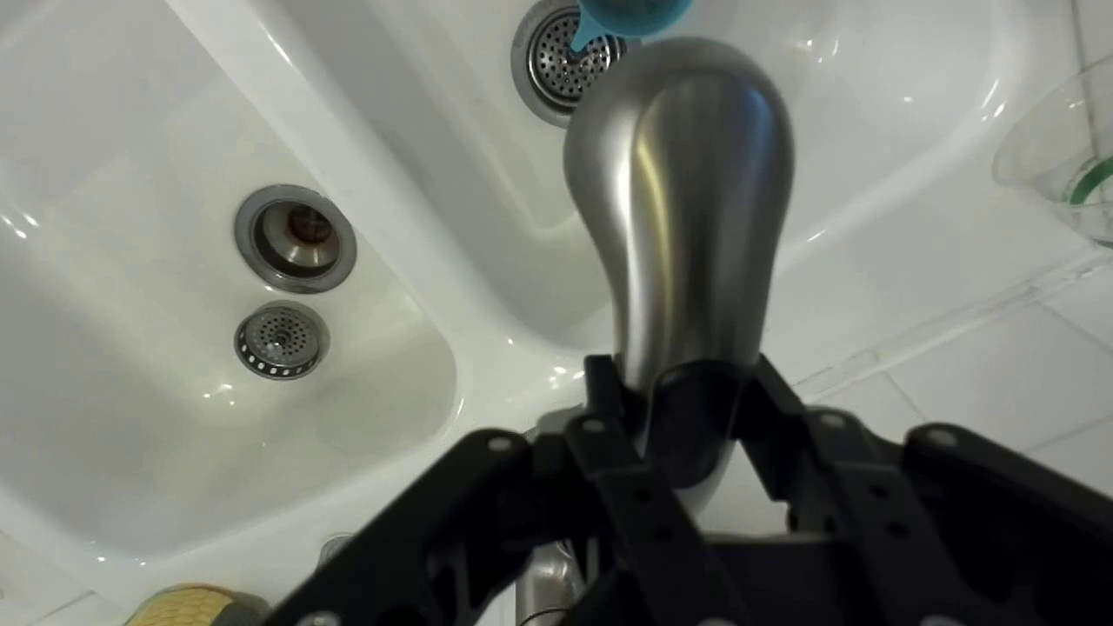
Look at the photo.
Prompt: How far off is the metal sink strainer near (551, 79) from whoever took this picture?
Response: 56.1 cm

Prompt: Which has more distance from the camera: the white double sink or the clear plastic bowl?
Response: the white double sink

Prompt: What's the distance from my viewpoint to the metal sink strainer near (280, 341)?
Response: 64.6 cm

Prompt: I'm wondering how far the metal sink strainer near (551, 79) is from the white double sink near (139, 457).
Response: 51.5 cm

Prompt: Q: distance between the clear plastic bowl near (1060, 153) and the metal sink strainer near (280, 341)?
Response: 65.7 cm

